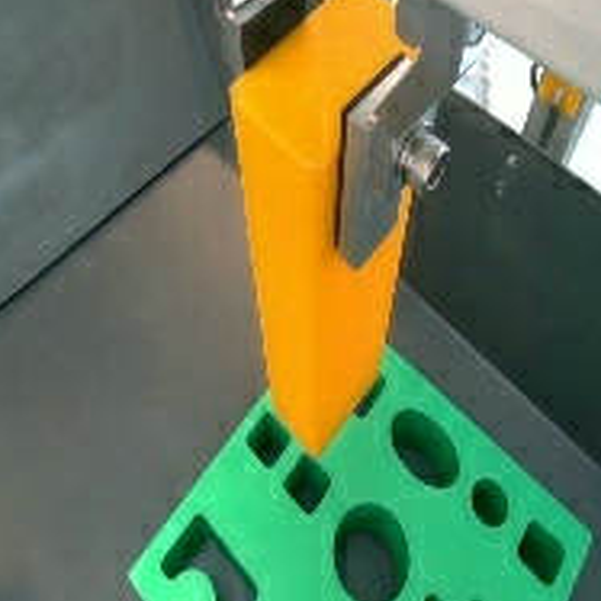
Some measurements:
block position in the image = <319, 268>
